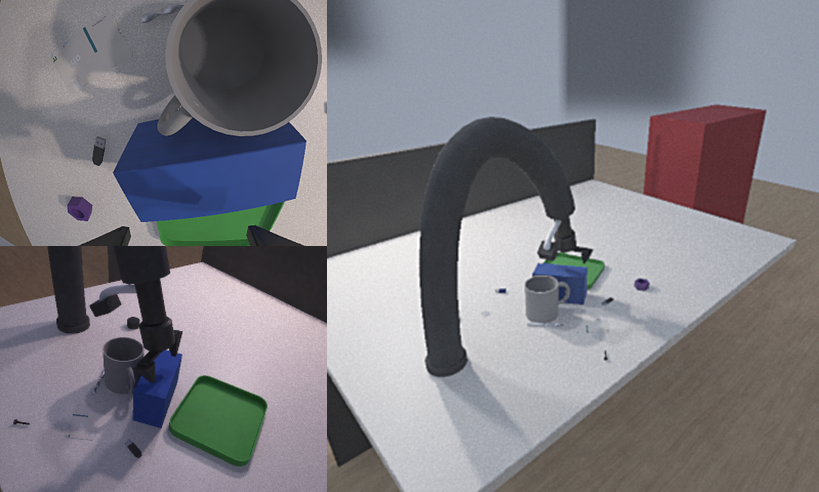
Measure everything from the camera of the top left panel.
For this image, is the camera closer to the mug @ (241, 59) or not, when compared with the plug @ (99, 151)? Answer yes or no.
Yes.

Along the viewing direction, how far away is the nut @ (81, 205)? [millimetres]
It's 272 mm away.

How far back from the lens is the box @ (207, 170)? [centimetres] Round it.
The depth is 13 cm.

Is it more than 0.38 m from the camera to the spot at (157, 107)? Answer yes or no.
No.

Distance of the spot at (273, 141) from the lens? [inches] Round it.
5 in from the camera.

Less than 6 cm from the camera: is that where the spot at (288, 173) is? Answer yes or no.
No.

